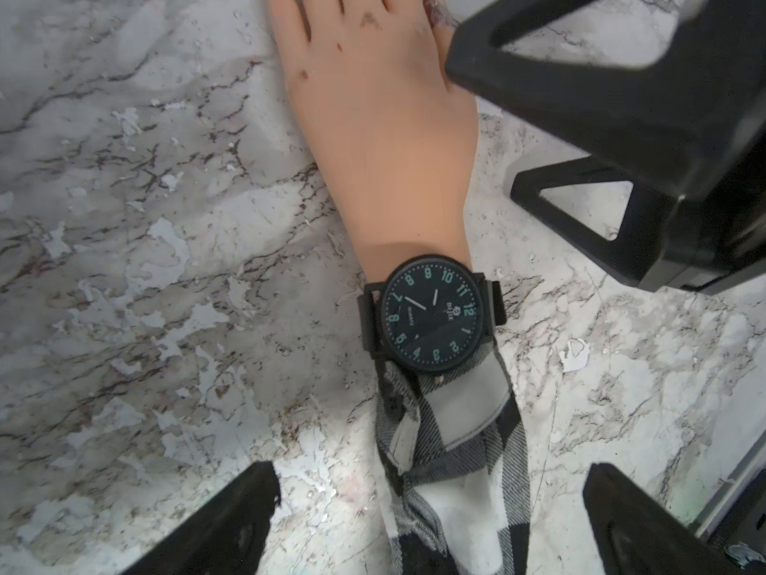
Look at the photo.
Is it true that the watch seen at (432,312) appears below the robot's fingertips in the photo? no
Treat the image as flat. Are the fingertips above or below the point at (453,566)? above
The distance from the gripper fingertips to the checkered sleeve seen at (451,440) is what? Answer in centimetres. 2.4cm
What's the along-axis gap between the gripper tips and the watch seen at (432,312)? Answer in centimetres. 4.0cm
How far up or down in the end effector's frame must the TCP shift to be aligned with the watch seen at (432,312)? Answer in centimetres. up 2.9cm
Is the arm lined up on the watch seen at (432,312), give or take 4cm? yes
